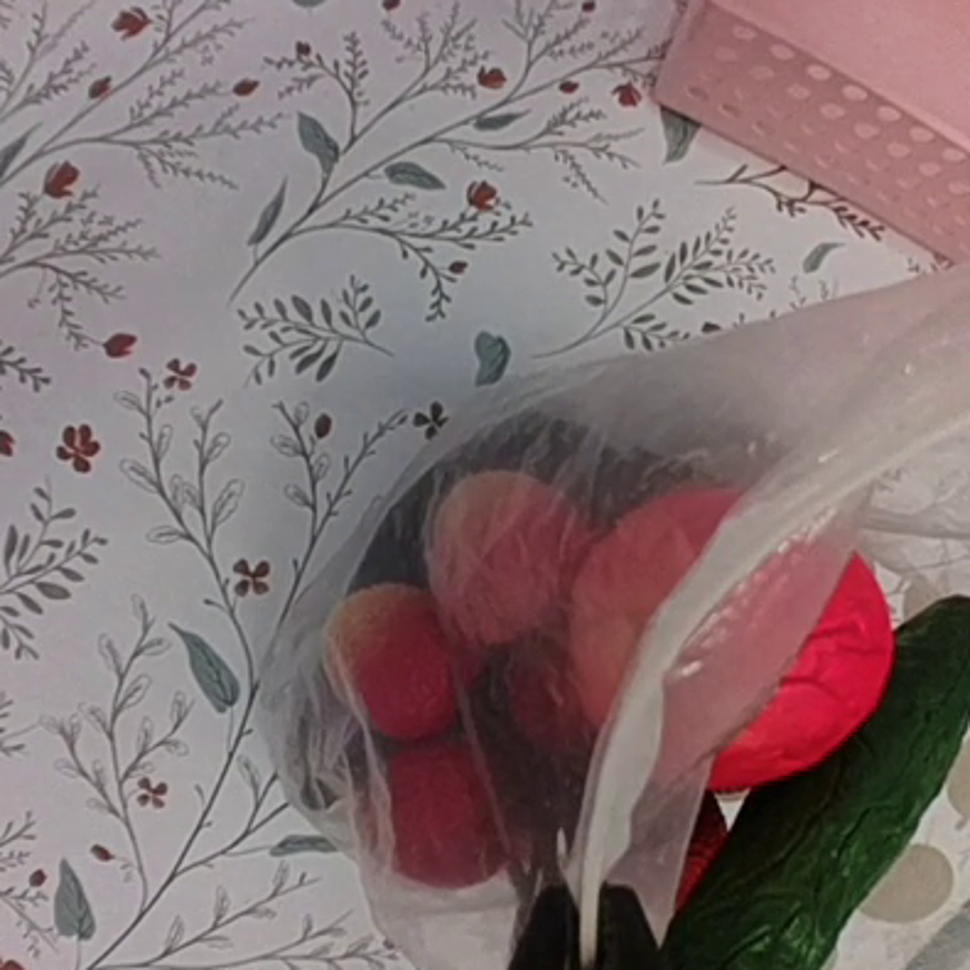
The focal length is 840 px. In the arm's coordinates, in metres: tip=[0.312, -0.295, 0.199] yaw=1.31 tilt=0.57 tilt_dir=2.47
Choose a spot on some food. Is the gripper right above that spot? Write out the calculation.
Food: pixel (784, 880)
Going straight down, the gripper lands at: (448, 687)
Offset right in the picture ≈ 0.051 m
Offset up in the picture ≈ -0.020 m
Picture right, in the arm's axes = (cos(yaw), sin(yaw)) = (cos(1.31), sin(1.31)) = (0.258, 0.966)
Picture up, in the arm's axes = (-sin(yaw), cos(yaw)) = (-0.966, 0.258)
Move = offset right × picture right + offset up × picture up = 0.051 × (0.258, 0.966) + (-0.020) × (-0.966, 0.258) = (0.032, 0.044) m
Goal = tip + move = (0.312, -0.295) + (0.032, 0.044) = (0.344, -0.251) m
Length of the move = √(0.032² + 0.044²) = 0.054 m
Lined up (within 0.02 m)? 0.054 ≥ 0.02, so no
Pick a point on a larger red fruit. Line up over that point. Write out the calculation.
Larger red fruit: pixel (833, 683)
Going straight down, the gripper lands at: (448, 687)
Offset right in the picture ≈ 0.060 m
Offset up in the picture ≈ 0.020 m
Picture right, in the arm's axes = (cos(yaw), sin(yaw)) = (cos(1.31), sin(1.31)) = (0.258, 0.966)
Picture up, in the arm's axes = (-sin(yaw), cos(yaw)) = (-0.966, 0.258)
Move = offset right × picture right + offset up × picture up = 0.060 × (0.258, 0.966) + 0.020 × (-0.966, 0.258) = (-0.004, 0.063) m
Goal = tip + move = (0.312, -0.295) + (-0.004, 0.063) = (0.308, -0.232) m
Length of the move = √((-0.004)² + 0.063²) = 0.063 m
Already lined up (within 0.02 m)? 0.063 ≥ 0.02, so no
